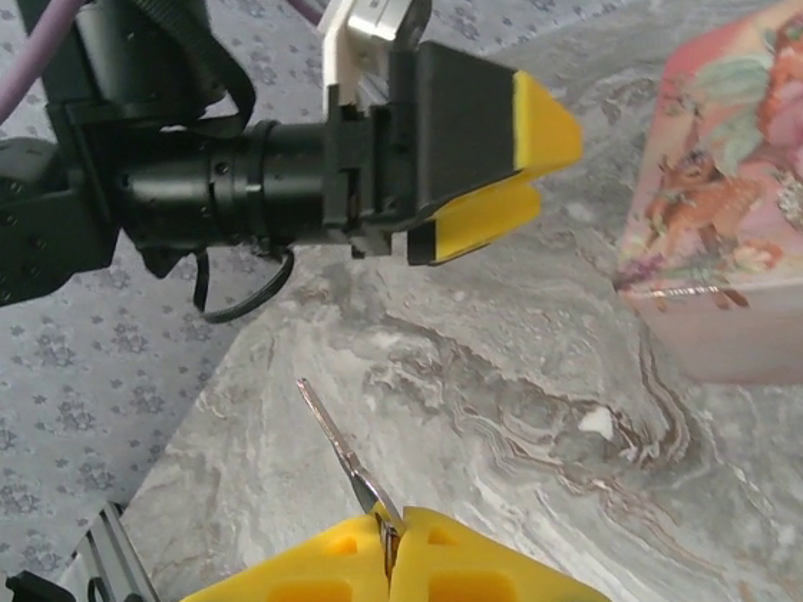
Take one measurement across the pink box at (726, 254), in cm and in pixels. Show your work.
Physical size ≈ 19.1 cm
Opposite edges: (726, 25), (726, 381)
Size in the image = 381 − 25 = 356 px
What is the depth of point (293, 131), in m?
0.230
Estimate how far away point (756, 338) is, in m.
0.240
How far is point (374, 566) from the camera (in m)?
0.073
